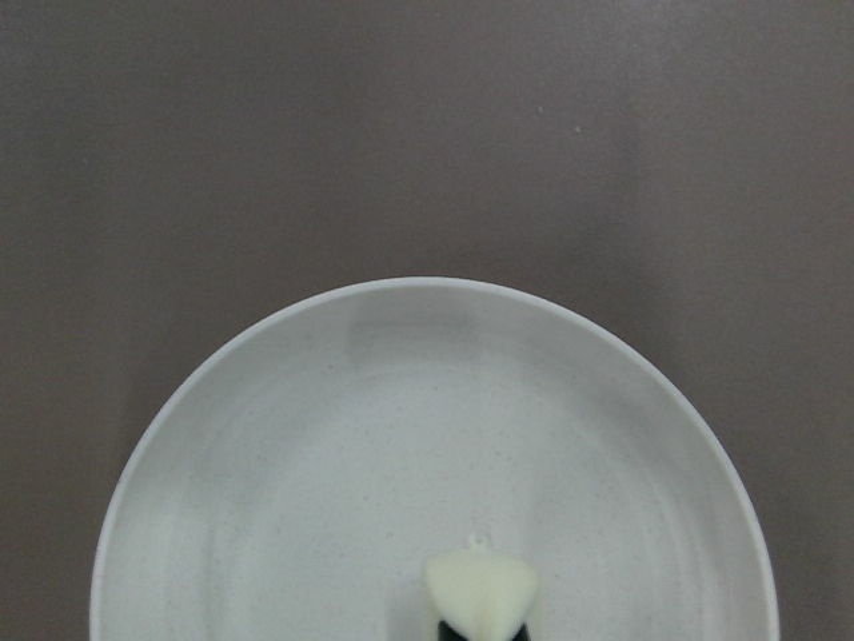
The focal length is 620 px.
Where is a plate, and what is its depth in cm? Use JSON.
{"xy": [390, 419], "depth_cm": 20.4}
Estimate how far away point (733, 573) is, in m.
0.179
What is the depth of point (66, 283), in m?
0.221
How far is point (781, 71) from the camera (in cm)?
20.6
